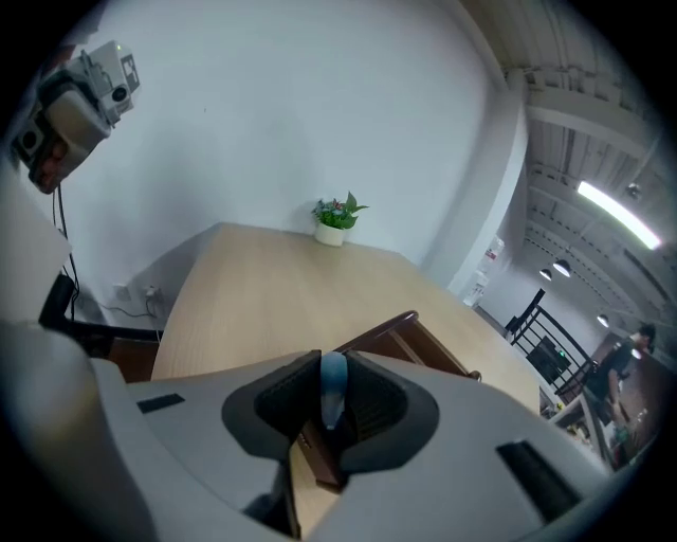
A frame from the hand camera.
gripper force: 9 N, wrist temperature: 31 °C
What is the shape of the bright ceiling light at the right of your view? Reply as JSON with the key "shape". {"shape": "long, straight bar"}
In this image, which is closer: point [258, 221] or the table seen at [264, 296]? the table seen at [264, 296]
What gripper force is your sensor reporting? 9 N
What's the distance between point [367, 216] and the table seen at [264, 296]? approx. 27.3 in
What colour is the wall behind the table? White
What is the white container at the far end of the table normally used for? It is normally used to hold a plant.
